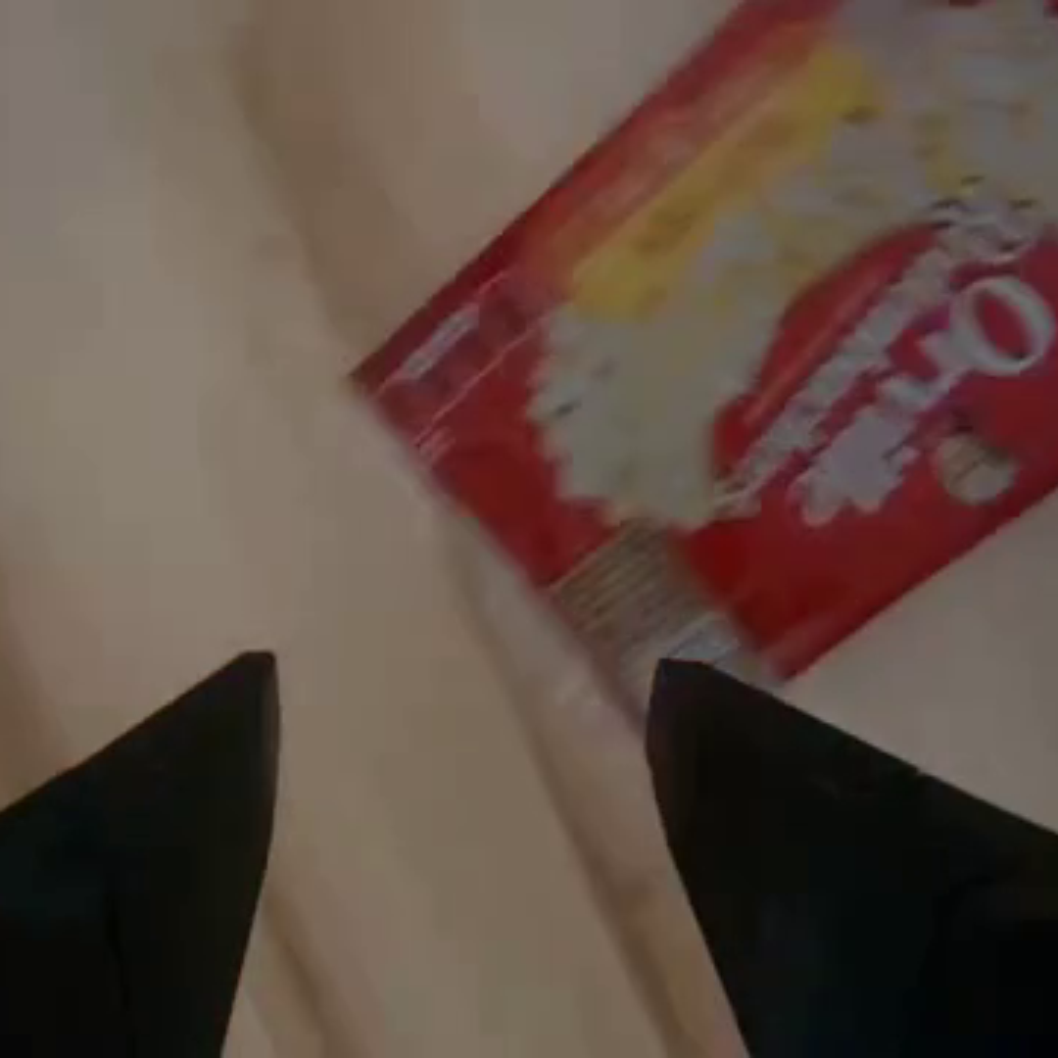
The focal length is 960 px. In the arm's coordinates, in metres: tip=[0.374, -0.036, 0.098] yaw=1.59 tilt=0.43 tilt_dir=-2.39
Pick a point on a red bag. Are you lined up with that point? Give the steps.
Red bag: pixel (856, 324)
Spot straight below the gripper: (574, 615)
Gap right in the picture ≈ 0.053 m
Gap up in the picture ≈ 0.057 m
Picture right, in the arm's axes = (cos(yaw), sin(yaw)) = (cos(1.59), sin(1.59)) = (-0.019, 1.000)
Picture up, in the arm's axes = (-sin(yaw), cos(yaw)) = (-1.000, -0.019)
Move = gap right × picture right + gap up × picture up = 0.053 × (-0.019, 1.000) + 0.057 × (-1.000, -0.019) = (-0.058, 0.052) m
Goal = tip + move = (0.374, -0.036) + (-0.058, 0.052) = (0.316, 0.016) m
Distance to move = √((-0.058)² + 0.052²) = 0.078 m
Lined up (within 0.02 m)? 0.078 ≥ 0.02, so no
